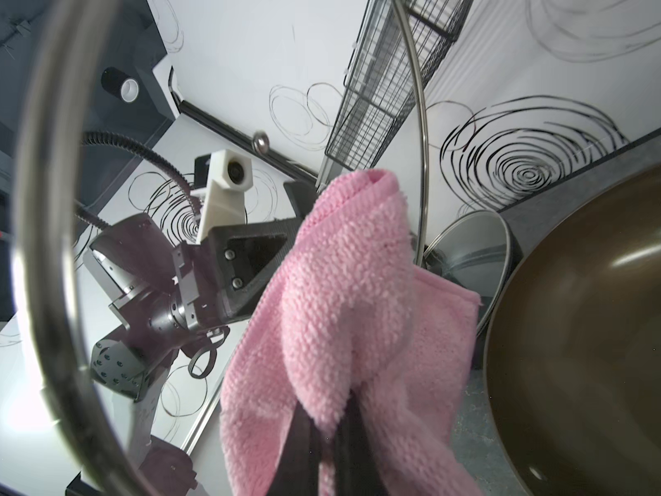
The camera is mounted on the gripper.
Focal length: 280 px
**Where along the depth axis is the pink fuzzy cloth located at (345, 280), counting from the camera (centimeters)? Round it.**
I'd estimate 8 cm.

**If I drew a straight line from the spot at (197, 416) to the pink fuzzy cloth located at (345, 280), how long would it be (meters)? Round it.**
About 0.85 m, straight-line.

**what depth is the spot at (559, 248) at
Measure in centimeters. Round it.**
Estimated at 34 cm.

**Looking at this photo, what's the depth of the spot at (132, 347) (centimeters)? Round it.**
It's 26 cm away.

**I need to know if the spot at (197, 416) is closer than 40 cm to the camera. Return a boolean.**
false

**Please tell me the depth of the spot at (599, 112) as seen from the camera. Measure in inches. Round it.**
Close to 17 in.

